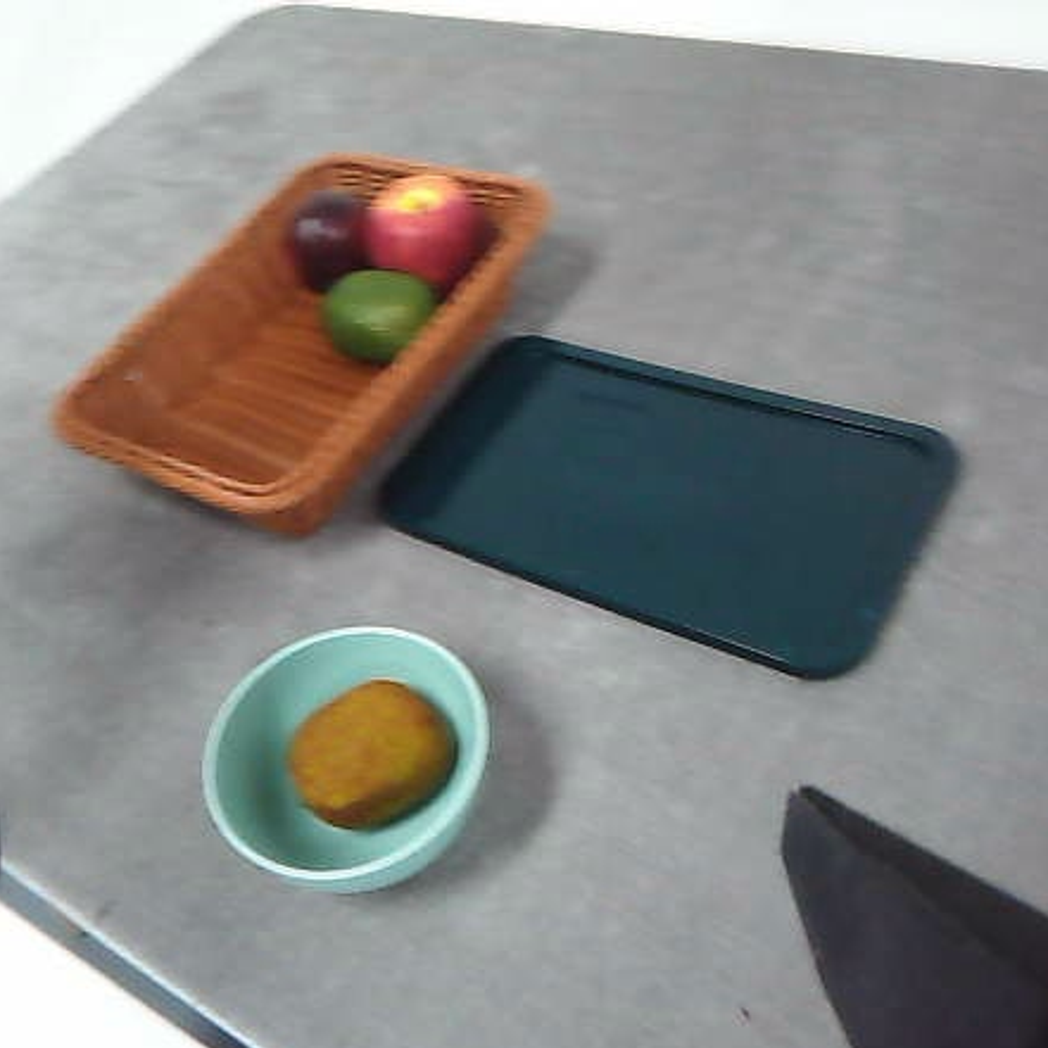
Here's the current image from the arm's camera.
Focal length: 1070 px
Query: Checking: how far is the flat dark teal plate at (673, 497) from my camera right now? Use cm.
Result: 55.9 cm
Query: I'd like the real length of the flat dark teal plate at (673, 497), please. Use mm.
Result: 269 mm
